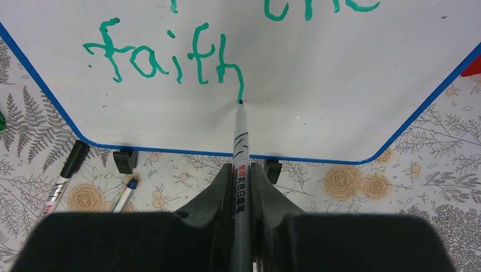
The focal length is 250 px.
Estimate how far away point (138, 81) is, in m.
0.180
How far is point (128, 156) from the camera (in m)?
0.241
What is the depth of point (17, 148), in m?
0.264
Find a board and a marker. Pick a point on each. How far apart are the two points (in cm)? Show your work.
Board: at (142, 66), depth: about 17.0 cm
Marker: at (241, 255), depth: about 9.2 cm
Gap in the image plane: about 11.7 cm
Depth gap = 17.0 - 9.2 = 7.8 cm
Total distance = sqrt(gap in the image plane^2 + depth gap^2) = sqrt(11.7^2 + 7.8^2) = 14.1 cm
